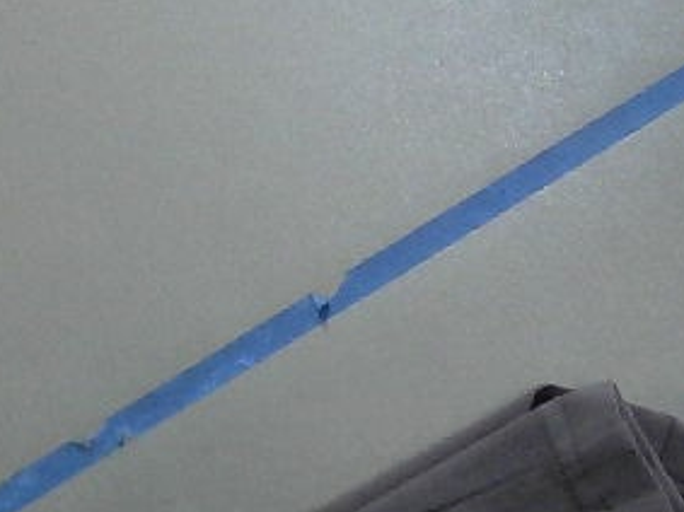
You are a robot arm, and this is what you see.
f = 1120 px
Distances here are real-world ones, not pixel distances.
(1) What's the as-the-crow-flies distance from point (245, 61) to point (385, 20)?
Solution: approx. 4.7 centimetres
(2) Guess how far point (385, 20) is from the lens.
Solution: approx. 35.9 centimetres
(3) distance from point (554, 476) to point (445, 476)?
Solution: approx. 2.9 centimetres
(4) camera to point (554, 476) distance pls
Solution: approx. 28.3 centimetres
(5) which one is more distant point (477, 385) or point (245, 61)
Solution: point (245, 61)
(6) Quick check: how far is point (337, 117) from point (455, 230)?
Solution: approx. 5.6 centimetres
